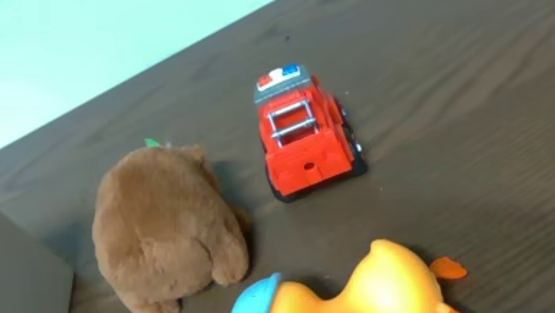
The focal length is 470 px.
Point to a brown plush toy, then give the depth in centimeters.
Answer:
(166, 227), 26.4 centimeters

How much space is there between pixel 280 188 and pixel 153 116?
0.849 feet

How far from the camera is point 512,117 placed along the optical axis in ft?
0.98

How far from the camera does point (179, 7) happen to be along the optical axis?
584mm

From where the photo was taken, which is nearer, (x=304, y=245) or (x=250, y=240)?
(x=304, y=245)

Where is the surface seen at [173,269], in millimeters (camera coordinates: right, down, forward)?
(-59, 65, 269)

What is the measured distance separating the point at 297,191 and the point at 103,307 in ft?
0.53

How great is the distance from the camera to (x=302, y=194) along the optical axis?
33.0 centimetres

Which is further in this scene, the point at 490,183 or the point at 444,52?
the point at 444,52

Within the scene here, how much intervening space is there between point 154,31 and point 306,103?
14.14 inches

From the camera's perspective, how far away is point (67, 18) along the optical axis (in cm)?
56.0

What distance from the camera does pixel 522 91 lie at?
0.31m

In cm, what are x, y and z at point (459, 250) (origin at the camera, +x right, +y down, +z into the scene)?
(9.9, 5.1, 24.6)

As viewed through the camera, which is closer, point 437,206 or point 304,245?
point 437,206

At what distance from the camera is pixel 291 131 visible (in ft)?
0.96

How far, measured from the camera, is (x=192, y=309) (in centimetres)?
29.6

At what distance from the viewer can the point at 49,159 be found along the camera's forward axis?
540 millimetres

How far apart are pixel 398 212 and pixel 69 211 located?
31.1 centimetres

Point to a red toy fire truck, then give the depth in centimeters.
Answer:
(304, 149), 28.4 centimeters
